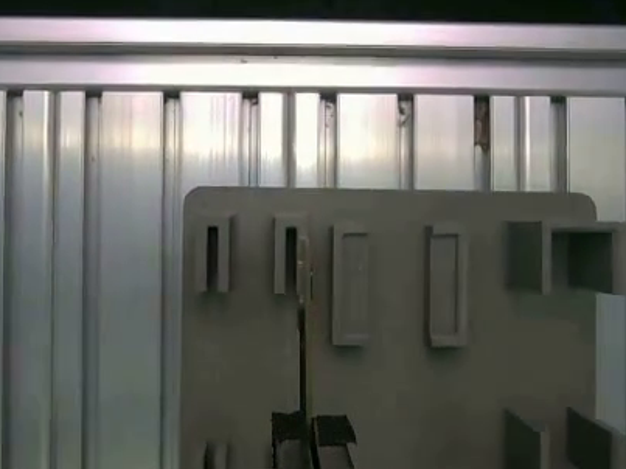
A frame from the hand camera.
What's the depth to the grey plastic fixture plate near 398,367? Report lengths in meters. 0.311
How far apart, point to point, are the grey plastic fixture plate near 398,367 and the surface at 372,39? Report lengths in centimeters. 16.6
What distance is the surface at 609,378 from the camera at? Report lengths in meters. 0.329
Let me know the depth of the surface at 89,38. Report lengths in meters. 0.299
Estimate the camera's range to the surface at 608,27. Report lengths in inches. 12.8
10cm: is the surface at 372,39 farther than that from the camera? Yep
